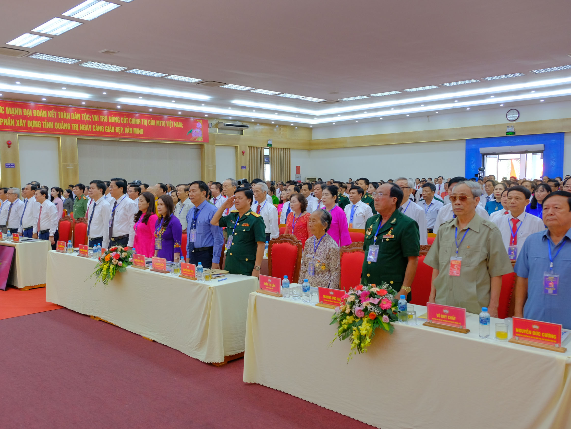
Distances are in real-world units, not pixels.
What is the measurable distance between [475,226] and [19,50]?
8.52 m

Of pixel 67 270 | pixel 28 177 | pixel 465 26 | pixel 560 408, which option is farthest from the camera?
pixel 28 177

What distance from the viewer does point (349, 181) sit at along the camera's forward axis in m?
17.1

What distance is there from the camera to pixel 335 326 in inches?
107

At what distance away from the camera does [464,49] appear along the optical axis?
859 centimetres

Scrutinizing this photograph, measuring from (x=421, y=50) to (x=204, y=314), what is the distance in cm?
718

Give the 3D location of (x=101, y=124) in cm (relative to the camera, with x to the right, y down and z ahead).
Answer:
(-565, -277, 1356)

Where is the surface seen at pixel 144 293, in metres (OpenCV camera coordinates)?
(-1.31, 0.73, 4.12)

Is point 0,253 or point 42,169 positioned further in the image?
point 42,169

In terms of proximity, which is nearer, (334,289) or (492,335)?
(492,335)

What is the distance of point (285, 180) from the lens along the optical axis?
64.2ft

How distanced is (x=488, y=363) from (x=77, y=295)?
4375 mm

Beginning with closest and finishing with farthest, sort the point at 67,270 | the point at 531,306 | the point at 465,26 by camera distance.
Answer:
the point at 531,306 → the point at 67,270 → the point at 465,26

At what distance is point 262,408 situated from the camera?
9.53 ft

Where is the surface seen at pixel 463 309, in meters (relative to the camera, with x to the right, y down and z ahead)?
(0.90, 0.48, 2.31)

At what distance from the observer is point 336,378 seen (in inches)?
108

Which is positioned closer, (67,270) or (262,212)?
(67,270)

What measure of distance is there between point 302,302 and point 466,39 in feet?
22.7

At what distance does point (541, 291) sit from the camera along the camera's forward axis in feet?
8.15

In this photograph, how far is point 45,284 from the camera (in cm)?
611

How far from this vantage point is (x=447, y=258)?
2778mm

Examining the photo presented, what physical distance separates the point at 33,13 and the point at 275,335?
5.92 metres

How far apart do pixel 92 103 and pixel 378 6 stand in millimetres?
9412
